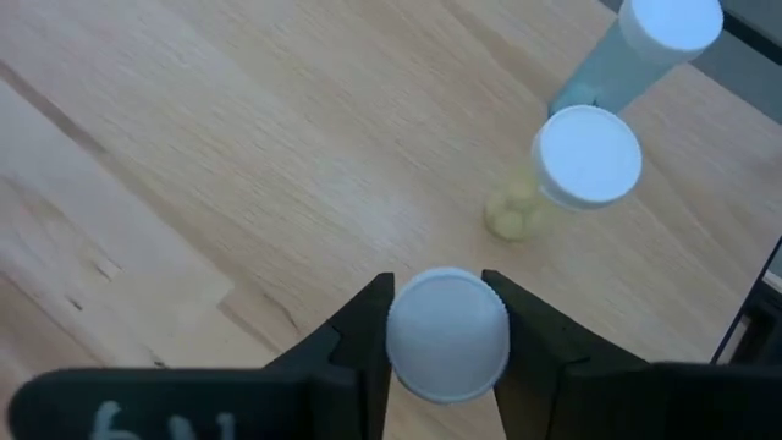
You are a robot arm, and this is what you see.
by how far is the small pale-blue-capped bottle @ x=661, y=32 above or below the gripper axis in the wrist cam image 6.7 cm up
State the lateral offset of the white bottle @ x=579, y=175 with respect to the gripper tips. 3.4 cm to the right
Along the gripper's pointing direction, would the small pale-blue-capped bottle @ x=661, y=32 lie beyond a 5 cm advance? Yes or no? No
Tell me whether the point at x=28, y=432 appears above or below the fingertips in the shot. Below
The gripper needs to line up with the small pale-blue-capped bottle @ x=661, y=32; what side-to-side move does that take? 6.1 cm to the right
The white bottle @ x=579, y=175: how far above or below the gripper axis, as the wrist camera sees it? 3.3 cm up
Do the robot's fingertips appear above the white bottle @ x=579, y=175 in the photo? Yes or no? No
